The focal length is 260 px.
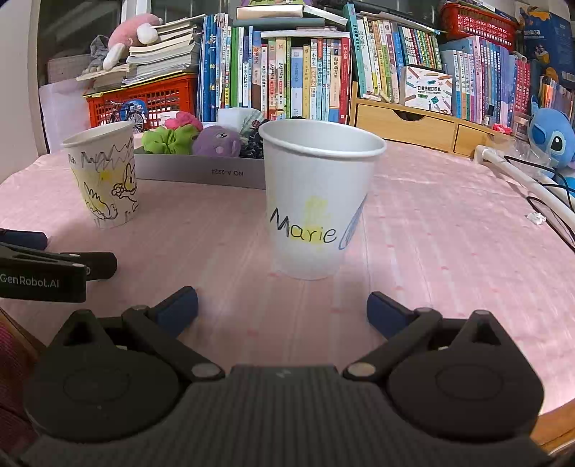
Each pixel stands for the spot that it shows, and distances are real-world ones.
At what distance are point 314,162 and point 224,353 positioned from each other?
0.103 m

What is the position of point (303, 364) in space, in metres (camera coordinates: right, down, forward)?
(0.010, 0.066, 0.118)

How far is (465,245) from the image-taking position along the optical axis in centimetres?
20.5

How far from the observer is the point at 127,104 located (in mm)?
548

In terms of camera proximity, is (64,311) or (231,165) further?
(231,165)

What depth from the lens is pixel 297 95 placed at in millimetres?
575

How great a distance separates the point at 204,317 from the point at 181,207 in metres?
0.138

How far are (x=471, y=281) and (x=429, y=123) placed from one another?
459mm

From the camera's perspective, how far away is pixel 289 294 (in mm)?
158

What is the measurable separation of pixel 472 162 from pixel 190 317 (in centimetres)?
56.7

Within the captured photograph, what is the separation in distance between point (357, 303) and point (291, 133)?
0.375 feet

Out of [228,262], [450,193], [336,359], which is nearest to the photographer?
[336,359]

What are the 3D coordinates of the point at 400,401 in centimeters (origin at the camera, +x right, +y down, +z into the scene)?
(2.4, 3.6, 4.3)

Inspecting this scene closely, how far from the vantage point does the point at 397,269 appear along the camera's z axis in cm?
17.9

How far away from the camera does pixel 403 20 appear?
0.437 metres

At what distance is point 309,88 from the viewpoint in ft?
1.832

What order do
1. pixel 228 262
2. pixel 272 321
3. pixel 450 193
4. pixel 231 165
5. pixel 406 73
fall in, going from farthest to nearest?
pixel 406 73
pixel 450 193
pixel 231 165
pixel 228 262
pixel 272 321

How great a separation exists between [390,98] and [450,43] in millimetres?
241

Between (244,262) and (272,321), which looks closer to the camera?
(272,321)

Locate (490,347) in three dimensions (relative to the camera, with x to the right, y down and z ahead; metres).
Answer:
(0.058, 0.033, 0.052)

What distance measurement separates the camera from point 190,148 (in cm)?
32.6

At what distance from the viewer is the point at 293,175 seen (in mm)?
129

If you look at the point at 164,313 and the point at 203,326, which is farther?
the point at 203,326
